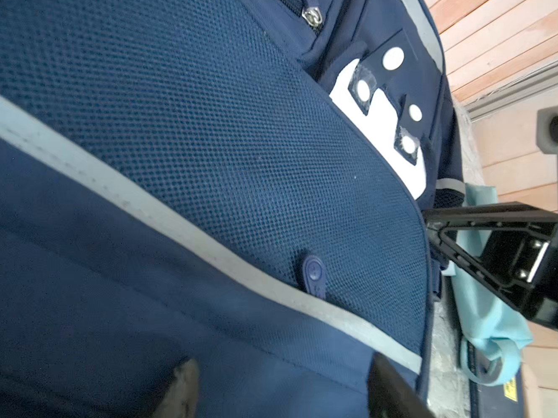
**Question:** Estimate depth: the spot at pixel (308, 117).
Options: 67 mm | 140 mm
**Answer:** 140 mm

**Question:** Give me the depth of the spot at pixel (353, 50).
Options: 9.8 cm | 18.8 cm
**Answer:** 18.8 cm

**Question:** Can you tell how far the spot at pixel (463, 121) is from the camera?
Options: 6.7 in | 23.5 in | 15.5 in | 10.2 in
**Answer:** 23.5 in

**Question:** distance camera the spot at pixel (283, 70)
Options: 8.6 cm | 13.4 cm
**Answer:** 13.4 cm

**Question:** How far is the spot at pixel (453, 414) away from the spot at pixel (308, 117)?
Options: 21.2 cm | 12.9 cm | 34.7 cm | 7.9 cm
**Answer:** 34.7 cm

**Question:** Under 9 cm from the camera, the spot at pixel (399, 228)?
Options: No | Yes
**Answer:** No

